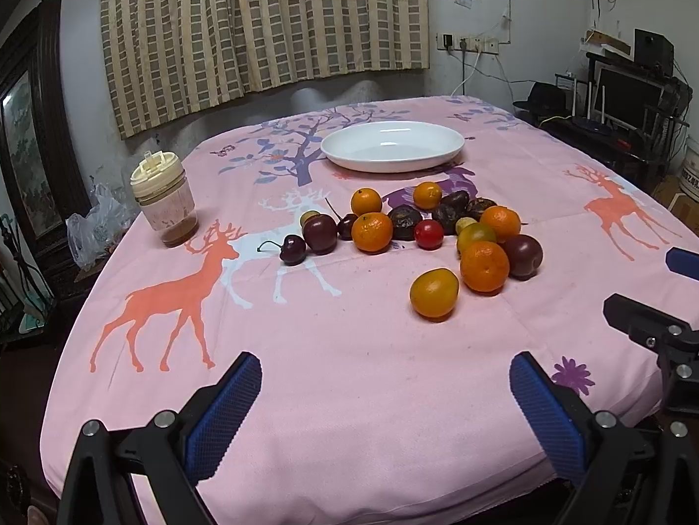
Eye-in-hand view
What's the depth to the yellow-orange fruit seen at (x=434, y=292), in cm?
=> The yellow-orange fruit seen at (x=434, y=292) sits about 23.0 centimeters away.
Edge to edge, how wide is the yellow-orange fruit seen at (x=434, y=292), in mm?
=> 39 millimeters wide.
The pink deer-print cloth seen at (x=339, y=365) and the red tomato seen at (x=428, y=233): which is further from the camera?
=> The red tomato is deeper.
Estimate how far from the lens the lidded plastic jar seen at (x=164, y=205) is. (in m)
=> It's roughly 0.315 meters from the lens.
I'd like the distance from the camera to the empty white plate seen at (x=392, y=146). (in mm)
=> About 549 millimeters.
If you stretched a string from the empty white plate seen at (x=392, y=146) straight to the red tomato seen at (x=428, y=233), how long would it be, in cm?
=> I get 32.0 centimeters.
